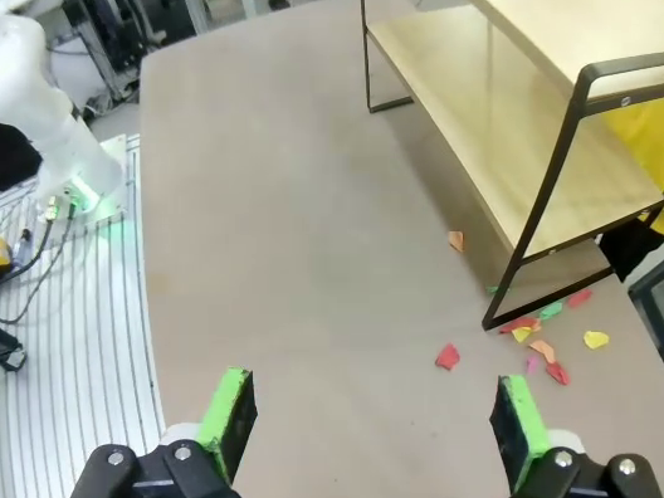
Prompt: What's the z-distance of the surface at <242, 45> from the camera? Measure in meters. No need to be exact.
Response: 0.86 meters

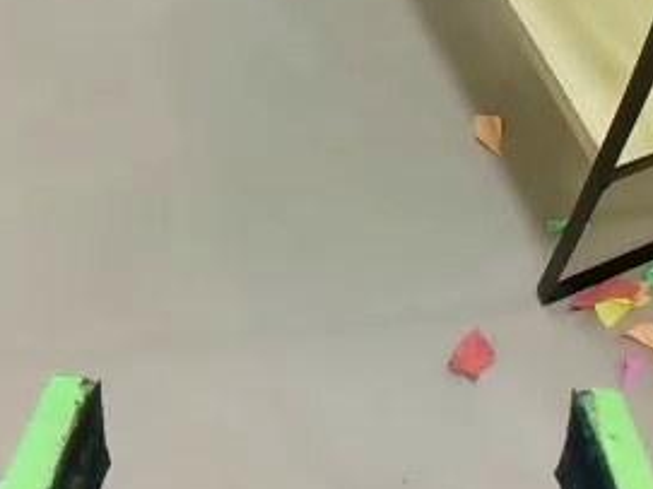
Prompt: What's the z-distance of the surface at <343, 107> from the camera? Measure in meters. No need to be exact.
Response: 0.59 meters

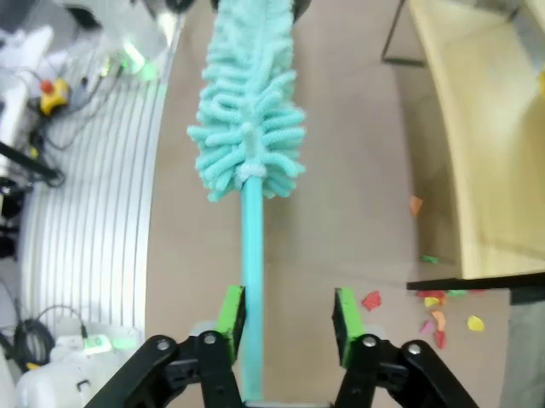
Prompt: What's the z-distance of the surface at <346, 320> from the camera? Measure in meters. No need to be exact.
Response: 0.11 meters

